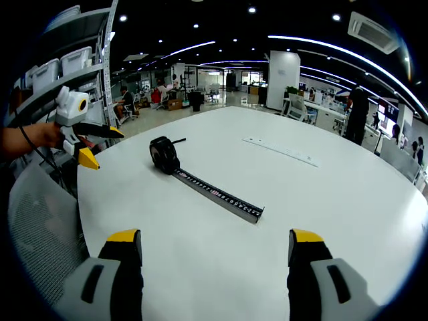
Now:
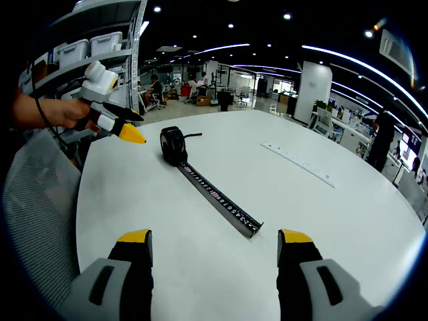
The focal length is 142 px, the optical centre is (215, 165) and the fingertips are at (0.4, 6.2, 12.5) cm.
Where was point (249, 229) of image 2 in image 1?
[253, 215]
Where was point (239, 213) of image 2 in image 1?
[241, 204]
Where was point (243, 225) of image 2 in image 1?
[247, 214]
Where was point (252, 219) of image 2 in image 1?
[254, 207]
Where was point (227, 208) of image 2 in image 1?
[229, 202]
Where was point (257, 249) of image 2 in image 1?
[263, 231]
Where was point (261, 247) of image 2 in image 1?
[267, 228]
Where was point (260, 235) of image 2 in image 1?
[263, 218]
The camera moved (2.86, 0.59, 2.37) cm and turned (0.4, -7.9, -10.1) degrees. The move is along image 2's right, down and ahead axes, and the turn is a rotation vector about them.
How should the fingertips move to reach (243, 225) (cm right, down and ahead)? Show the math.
Match in image 1: (247, 214)
Lens distortion: small
Corrected for the turn = (247, 214) rotated by (-0.4, 7.9, 10.1) degrees = (259, 224)
Disparity in x = 259 - 243 = 16 px
Pixels from centre = 259 - 215 = 44 px
Depth = (focal length × move right - pixels from centre × move ahead) / disparity = (142 × 2.86 - 44 × 2.37) / 16 = (406.12 - 104.28) / 16 = 301.84 / 16 = 18.9 cm
Right of the camera ≈ 3.9 cm
Down from the camera ≈ 8.7 cm
Offset = (right, down, depth) - fingertips = (3.9, 8.7, 18.9) - (0.4, 6.2, 12.5) = (3.5, 2.5, 6.4) cm
Between the fingers? no
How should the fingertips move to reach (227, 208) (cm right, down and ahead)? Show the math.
Match in image 1: (229, 202)
Lens distortion: small
Corrected for the turn = (229, 202) rotated by (-0.4, 7.9, 10.1) degrees = (242, 207)
Disparity in x = 242 - 227 = 15 px
Pixels from centre = 242 - 215 = 27 px
Depth = (focal length × move right - pixels from centre × move ahead) / disparity = (142 × 2.86 - 27 × 2.37) / 15 = (406.12 - 63.99) / 15 = 342.13 / 15 = 22.8 cm
Right of the camera ≈ 2.0 cm
Down from the camera ≈ 7.1 cm
Offset = (right, down, depth) - fingertips = (2.0, 7.1, 22.8) - (0.4, 6.2, 12.5) = (1.6, 0.9, 10.3) cm
Between the fingers? no
